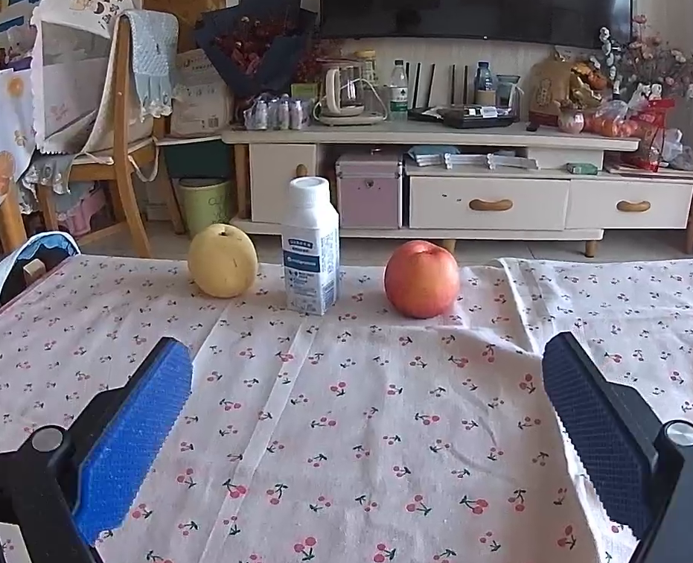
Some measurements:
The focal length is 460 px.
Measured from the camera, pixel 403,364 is forty centimetres away.
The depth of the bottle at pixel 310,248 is forty-four centimetres.
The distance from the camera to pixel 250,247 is fifty centimetres.
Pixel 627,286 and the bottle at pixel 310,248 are thirty-seven centimetres apart.
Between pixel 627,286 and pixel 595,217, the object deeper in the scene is pixel 595,217.
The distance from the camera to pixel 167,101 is one hundred forty-eight centimetres.
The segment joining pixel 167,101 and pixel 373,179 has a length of eighty centimetres.
